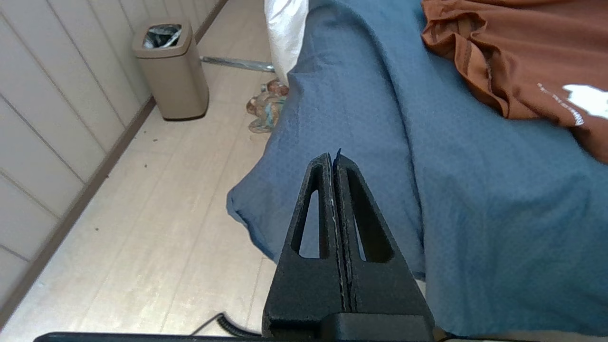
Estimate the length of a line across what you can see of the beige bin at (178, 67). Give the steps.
True size ≈ 20.1 cm
Edges: (146, 76), (200, 61)
Size in pixels = √((200 − 146)² + (76 − 61)²) = 56 px
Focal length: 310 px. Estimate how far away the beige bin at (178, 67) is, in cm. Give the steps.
Distance from the camera = focal length × true size ÷ size in pixels = 310 × 20.1 ÷ 56 = 111.3 cm
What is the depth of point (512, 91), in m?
0.357
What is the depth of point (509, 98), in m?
0.349
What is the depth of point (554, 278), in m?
0.381
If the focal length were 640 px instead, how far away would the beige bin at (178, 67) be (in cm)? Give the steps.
Distance from the camera = focal length × true size ÷ size in pixels = 640 × 20.1 ÷ 56 = 229.7 cm
